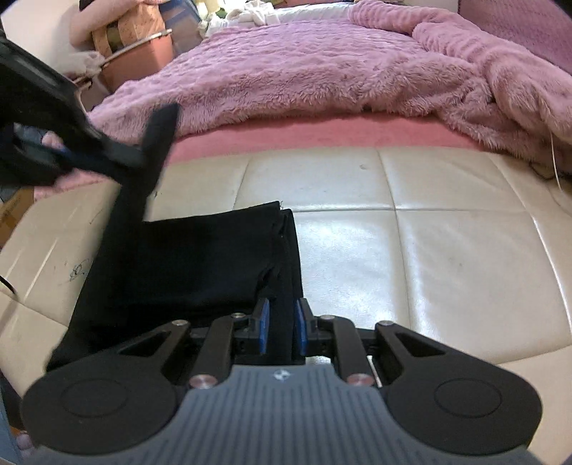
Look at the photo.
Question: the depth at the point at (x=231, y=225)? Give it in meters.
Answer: Approximately 0.262 m

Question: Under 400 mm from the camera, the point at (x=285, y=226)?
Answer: Yes

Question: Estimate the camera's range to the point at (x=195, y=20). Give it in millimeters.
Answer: Approximately 1525 mm

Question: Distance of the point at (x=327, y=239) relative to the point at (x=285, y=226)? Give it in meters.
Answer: Approximately 0.048 m

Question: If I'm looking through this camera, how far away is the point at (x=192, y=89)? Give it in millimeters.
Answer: Approximately 439 mm

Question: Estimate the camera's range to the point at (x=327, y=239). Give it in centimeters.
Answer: Approximately 27.2 cm

